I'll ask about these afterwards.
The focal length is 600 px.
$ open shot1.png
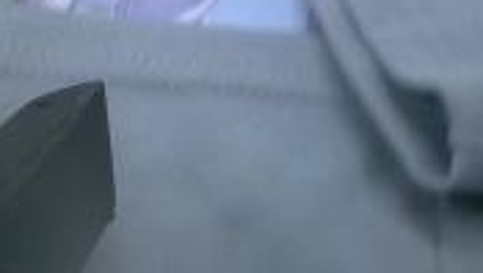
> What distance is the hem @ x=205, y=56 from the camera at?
0.137 m
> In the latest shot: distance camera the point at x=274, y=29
0.140 m
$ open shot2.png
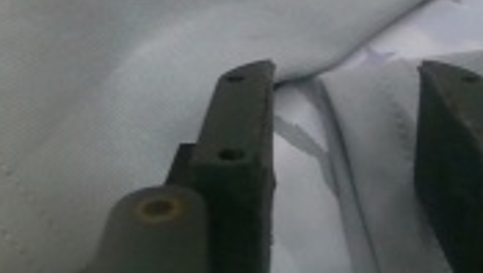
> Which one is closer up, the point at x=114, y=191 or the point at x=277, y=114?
the point at x=114, y=191
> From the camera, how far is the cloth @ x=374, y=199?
0.103 m
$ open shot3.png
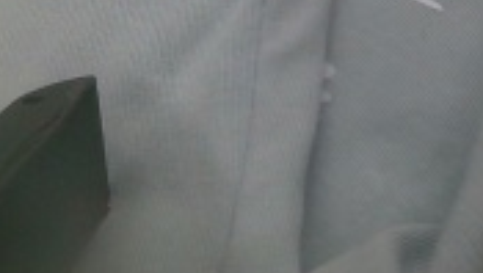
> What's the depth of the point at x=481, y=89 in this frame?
0.104 m
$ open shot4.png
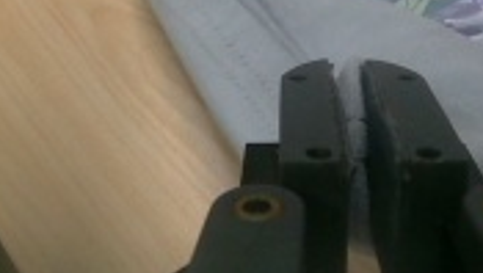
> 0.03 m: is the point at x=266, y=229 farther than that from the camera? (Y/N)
Y
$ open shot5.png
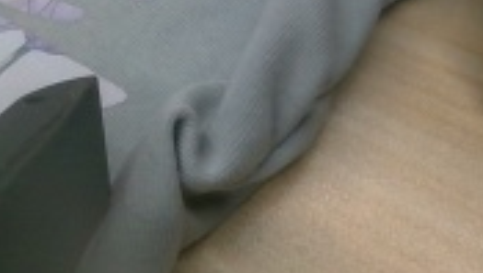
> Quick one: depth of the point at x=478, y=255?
0.094 m
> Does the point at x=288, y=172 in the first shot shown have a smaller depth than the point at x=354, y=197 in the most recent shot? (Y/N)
N
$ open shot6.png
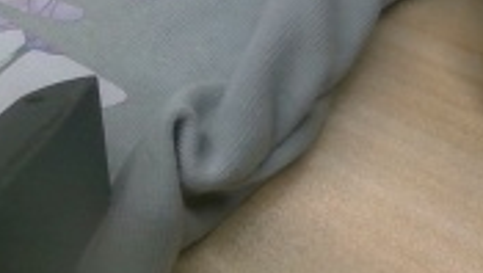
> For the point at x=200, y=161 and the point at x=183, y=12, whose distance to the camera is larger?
the point at x=183, y=12
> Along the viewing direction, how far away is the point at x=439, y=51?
0.109 m
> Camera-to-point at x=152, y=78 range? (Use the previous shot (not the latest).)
0.110 m
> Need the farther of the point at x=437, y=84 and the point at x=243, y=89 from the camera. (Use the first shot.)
the point at x=243, y=89
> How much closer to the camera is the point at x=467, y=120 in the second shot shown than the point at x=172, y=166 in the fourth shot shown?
0.098 m
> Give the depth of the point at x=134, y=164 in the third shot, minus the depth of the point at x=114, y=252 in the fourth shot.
-0.060 m
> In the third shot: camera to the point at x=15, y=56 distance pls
0.101 m
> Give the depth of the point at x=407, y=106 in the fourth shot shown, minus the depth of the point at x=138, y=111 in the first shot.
-0.042 m
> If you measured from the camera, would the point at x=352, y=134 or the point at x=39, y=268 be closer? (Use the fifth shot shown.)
the point at x=39, y=268
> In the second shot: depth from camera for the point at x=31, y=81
0.094 m
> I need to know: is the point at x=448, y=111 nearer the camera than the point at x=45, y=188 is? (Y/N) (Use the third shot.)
N
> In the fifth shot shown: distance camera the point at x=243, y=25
0.113 m
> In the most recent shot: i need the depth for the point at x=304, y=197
0.100 m
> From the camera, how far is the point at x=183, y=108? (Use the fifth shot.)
0.094 m
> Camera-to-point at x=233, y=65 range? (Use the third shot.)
0.107 m
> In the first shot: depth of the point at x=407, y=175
0.120 m
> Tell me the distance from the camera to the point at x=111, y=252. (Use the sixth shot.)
0.092 m
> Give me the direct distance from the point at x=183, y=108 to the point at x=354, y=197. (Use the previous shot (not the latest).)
0.032 m
